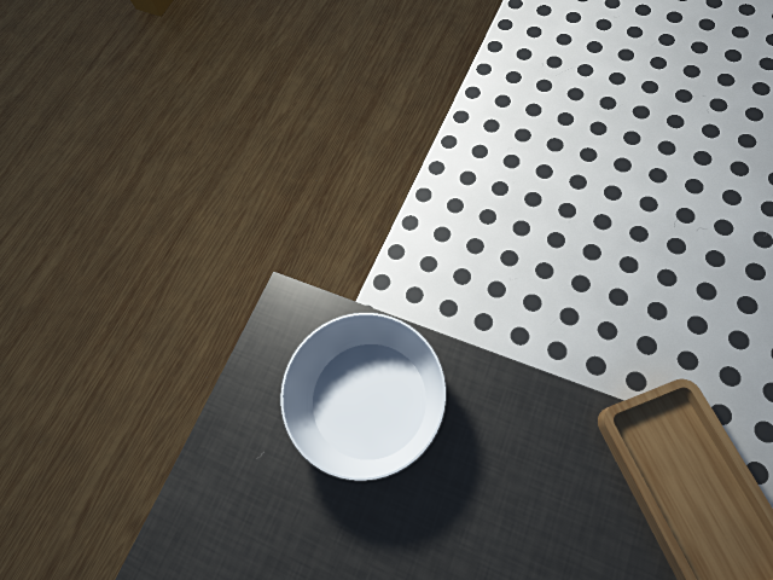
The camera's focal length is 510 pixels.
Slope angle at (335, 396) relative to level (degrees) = 0
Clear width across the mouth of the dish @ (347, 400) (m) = 0.084
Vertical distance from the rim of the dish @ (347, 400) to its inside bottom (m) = 0.027
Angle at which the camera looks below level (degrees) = 69
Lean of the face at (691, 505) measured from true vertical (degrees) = 90
